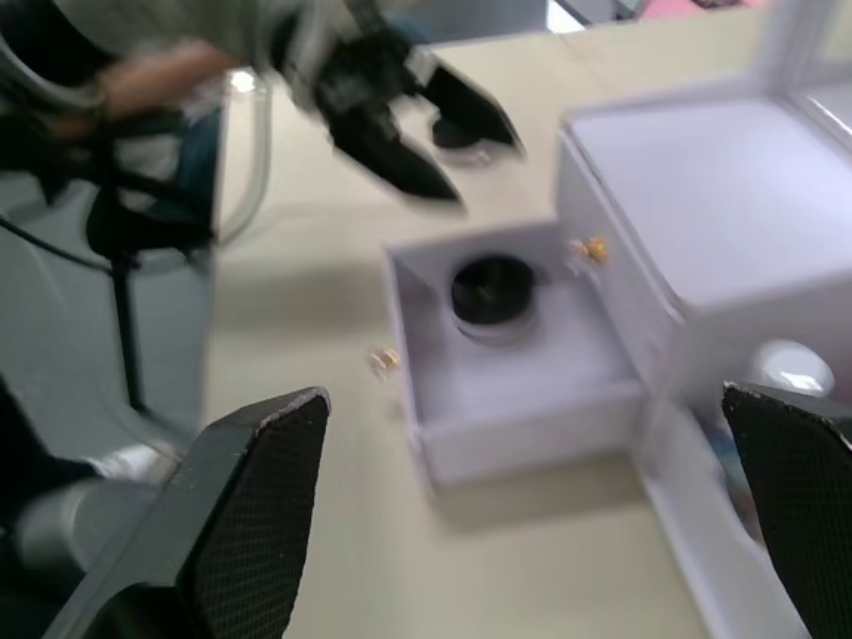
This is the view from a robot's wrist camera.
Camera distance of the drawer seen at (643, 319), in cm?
I'd say 25.5 cm.

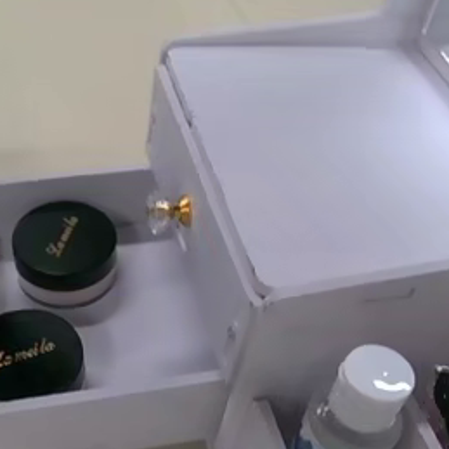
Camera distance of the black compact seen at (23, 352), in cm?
I'd say 30.1 cm.

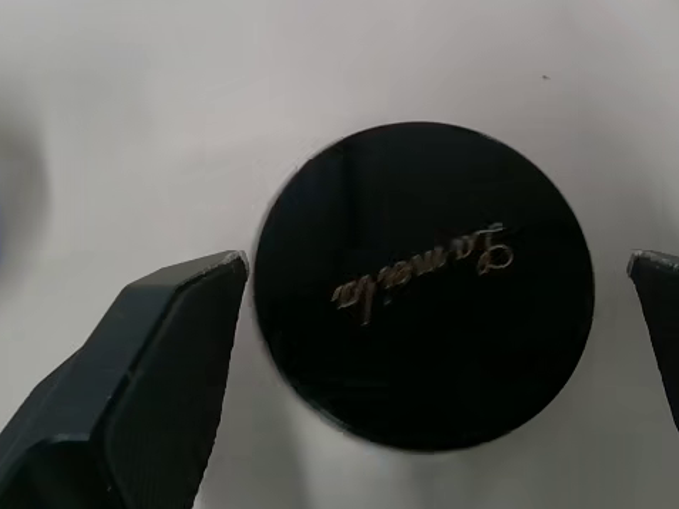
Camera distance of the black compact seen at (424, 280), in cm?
I'd say 8.9 cm.

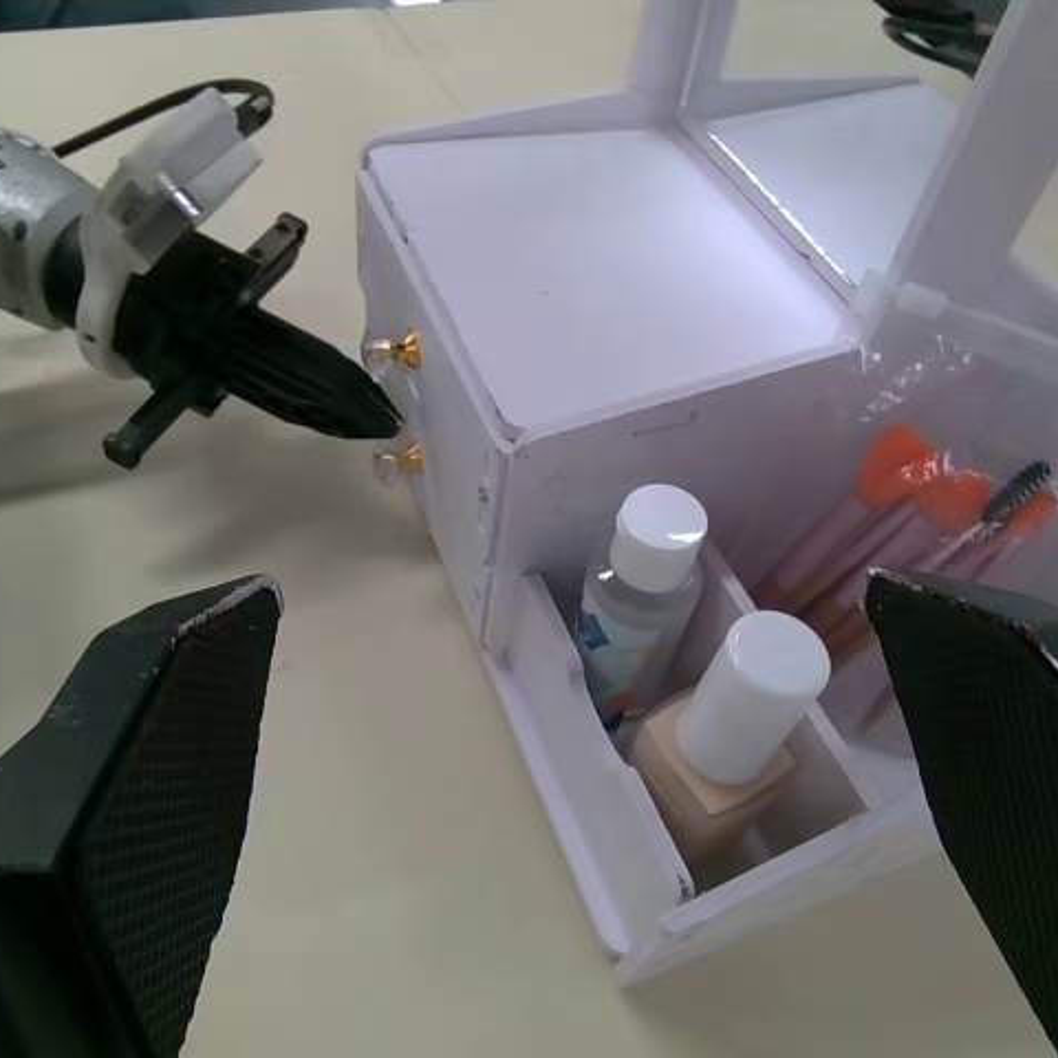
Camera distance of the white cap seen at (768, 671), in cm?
I'd say 19.4 cm.

